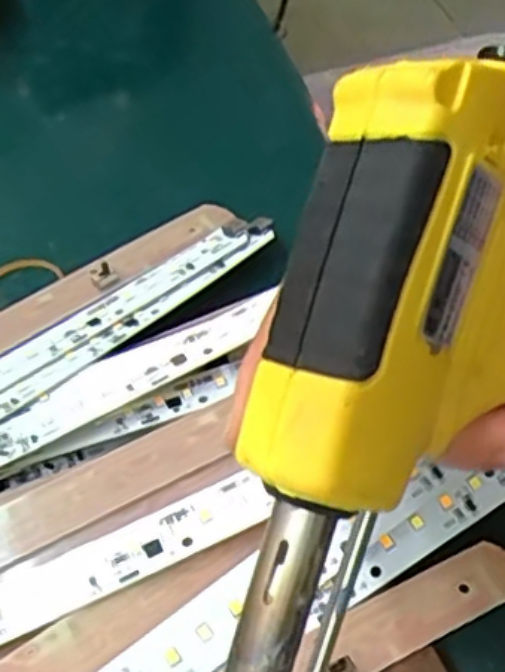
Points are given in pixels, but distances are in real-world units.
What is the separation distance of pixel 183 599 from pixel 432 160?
0.420 ft

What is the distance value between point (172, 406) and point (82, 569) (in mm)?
62

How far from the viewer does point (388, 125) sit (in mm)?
152

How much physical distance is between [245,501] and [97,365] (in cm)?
8.1

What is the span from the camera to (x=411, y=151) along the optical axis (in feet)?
0.488

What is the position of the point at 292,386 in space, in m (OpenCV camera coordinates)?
(0.007, 0.009, 0.152)

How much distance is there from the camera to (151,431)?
25.5cm

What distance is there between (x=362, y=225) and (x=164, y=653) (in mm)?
121

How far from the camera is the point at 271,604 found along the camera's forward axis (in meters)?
0.155

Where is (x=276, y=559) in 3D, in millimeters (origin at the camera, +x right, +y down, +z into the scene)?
(4, 42, 156)

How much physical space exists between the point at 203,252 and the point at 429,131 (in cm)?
17.9

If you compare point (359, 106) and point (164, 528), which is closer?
point (359, 106)

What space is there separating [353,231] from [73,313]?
17.5 cm

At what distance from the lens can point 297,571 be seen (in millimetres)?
155

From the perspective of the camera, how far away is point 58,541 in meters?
0.229

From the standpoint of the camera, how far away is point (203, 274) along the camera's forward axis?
0.311 meters

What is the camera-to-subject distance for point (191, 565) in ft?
0.712

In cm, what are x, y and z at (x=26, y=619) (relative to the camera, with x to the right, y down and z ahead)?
(-5.8, 7.3, 21.3)

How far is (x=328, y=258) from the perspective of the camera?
15.2 cm
